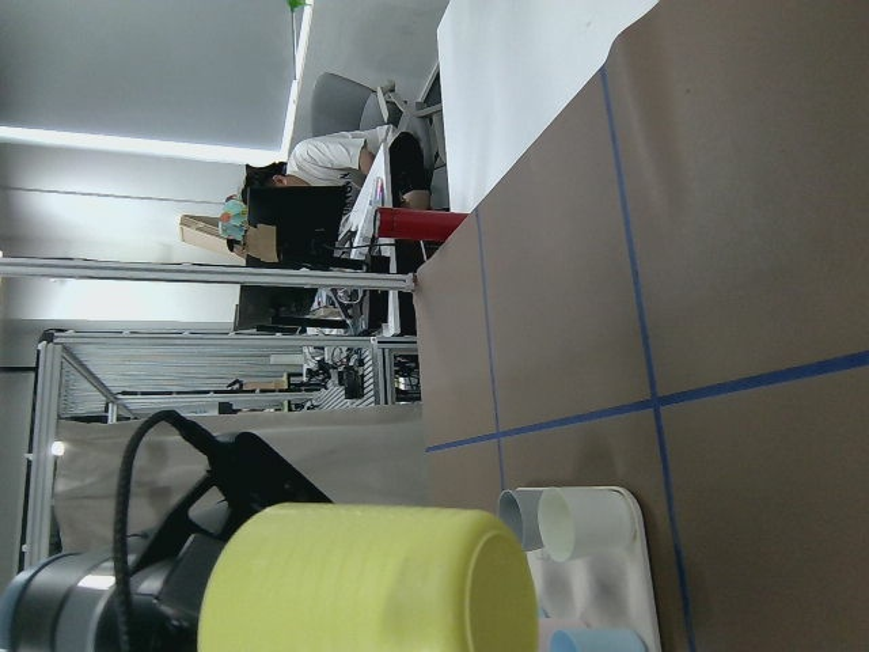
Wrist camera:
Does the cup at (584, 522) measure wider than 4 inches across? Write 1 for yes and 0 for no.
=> 0
